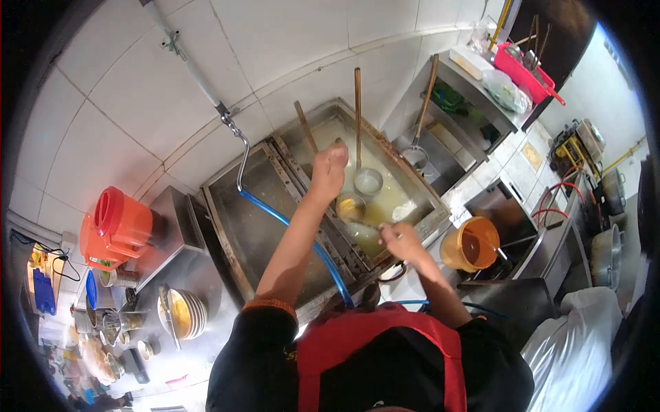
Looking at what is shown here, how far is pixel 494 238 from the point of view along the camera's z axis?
40.19 inches

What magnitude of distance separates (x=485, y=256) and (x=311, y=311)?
1075mm

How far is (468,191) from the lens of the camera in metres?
1.419

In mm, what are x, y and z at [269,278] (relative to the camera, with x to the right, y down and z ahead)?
(-108, 121, 339)

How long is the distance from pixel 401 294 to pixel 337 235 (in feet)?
3.009

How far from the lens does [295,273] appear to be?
0.343 metres

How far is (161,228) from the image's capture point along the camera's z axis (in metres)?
0.541

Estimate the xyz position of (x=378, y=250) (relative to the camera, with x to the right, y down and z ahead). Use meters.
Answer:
(0.127, 0.117, 0.565)

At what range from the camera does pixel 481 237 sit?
1127 millimetres

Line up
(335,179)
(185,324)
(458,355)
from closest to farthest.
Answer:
(458,355), (335,179), (185,324)

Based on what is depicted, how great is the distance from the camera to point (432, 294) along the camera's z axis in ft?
1.169

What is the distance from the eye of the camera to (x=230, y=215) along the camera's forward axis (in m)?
0.709

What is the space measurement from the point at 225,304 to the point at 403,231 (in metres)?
0.551

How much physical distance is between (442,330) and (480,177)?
1745 millimetres

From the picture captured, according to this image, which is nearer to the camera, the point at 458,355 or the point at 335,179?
the point at 458,355

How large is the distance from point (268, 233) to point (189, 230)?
34.4 cm

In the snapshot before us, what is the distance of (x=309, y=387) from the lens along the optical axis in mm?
162

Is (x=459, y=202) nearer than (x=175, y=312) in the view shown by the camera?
No

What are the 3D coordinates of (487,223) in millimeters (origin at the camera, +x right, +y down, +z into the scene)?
(1038, 107, 1143)

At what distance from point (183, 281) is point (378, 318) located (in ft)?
2.172

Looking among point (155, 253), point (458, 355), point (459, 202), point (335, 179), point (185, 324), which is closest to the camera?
point (458, 355)

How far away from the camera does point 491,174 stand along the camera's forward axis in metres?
1.491
